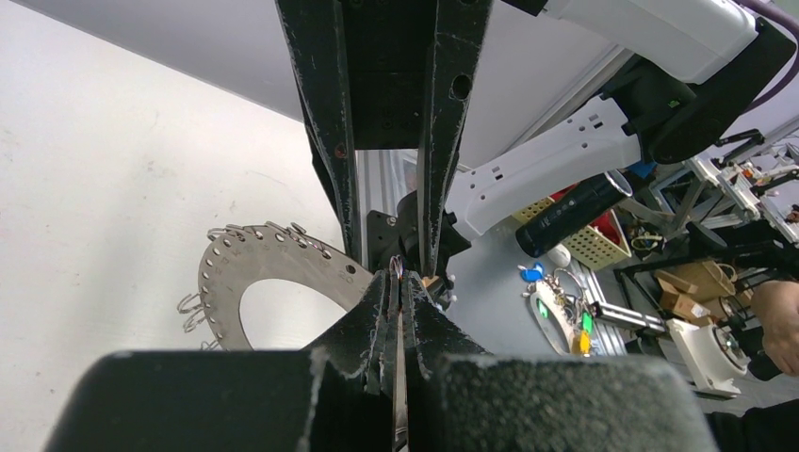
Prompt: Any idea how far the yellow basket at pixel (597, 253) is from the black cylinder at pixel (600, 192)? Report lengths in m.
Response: 0.232 m

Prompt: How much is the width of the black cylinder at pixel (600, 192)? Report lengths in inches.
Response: Approximately 2.4 in.

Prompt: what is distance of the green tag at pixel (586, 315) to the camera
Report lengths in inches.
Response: Somewhere near 30.0 in.

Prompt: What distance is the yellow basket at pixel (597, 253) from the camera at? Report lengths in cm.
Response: Around 86.1 cm.

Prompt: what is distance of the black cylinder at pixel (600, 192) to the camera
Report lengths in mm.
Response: 676 mm, roughly.

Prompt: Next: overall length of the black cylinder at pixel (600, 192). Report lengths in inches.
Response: I'd say 8.3 in.

